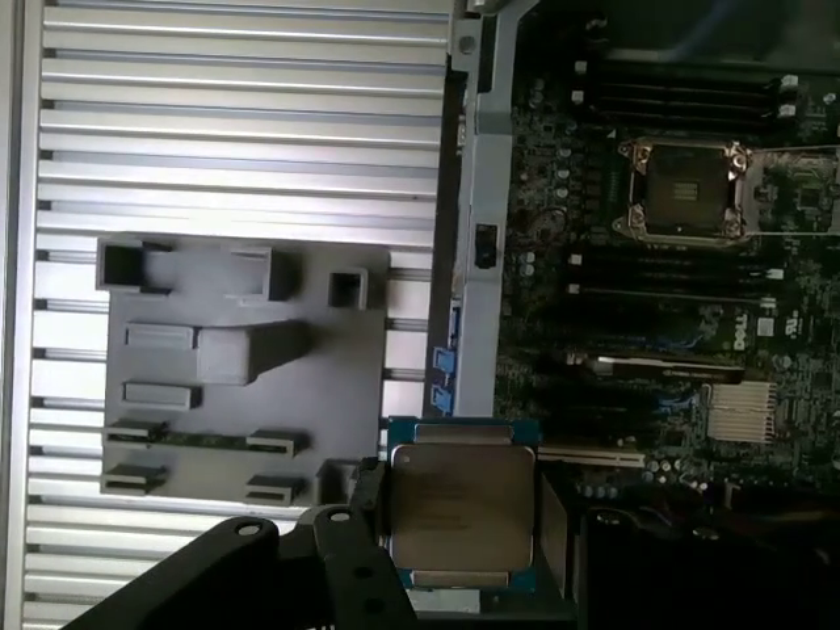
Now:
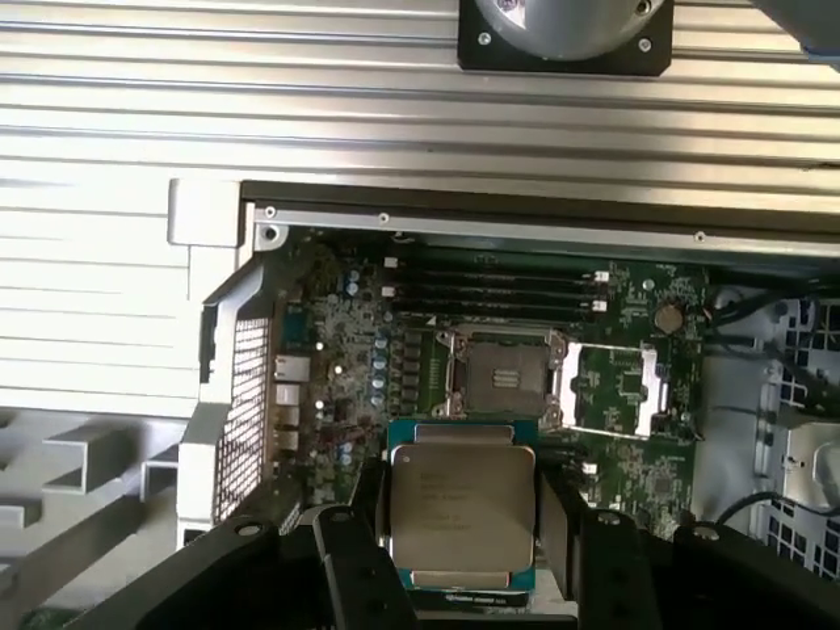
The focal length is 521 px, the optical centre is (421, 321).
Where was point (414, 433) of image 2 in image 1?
moved
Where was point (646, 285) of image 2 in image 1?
[826, 98]
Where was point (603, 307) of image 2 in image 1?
[791, 111]
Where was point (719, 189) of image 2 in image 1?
out of view
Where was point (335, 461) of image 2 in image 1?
[513, 275]
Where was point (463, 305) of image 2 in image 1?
[646, 116]
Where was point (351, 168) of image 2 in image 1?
out of view
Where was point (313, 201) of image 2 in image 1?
out of view
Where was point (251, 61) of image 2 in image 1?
out of view
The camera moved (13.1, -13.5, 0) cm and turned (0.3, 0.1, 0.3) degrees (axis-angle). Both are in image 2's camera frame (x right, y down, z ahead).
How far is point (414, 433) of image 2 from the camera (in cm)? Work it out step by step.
In image 1: it moved, so can't triangulate
Depth ≈ 15.7 cm
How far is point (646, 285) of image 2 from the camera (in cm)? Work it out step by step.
In image 1: (826, 98)
Lens distortion: small
Corrected for the turn = (826, 98) rotated by (-0.3, -0.1, -0.3) degrees = (822, 99)
Shift in y = 99 - 285 = -186 px
Pixels from centre = 99 - 321 = -222 px
Depth = (focal length · move down - pixels from centre · move ahead) / shift = (521 · (-13.5) - (-222) · 0) / (-186) = (-7033.5 - 0) / (-186) = -7033.5 / (-186) = 37.8 cm
